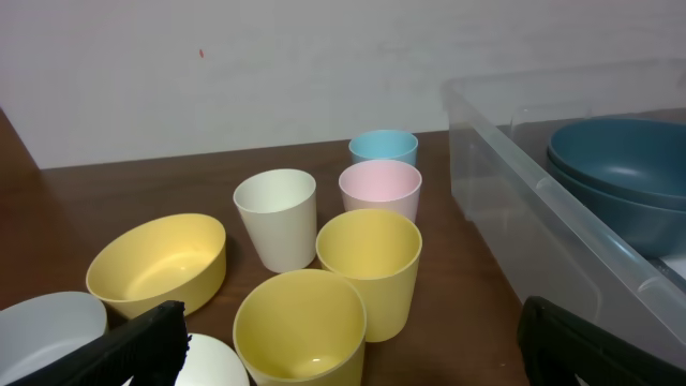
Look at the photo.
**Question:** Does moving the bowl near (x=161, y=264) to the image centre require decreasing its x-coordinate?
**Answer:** No.

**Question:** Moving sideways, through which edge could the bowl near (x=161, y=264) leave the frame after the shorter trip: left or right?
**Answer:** Left.

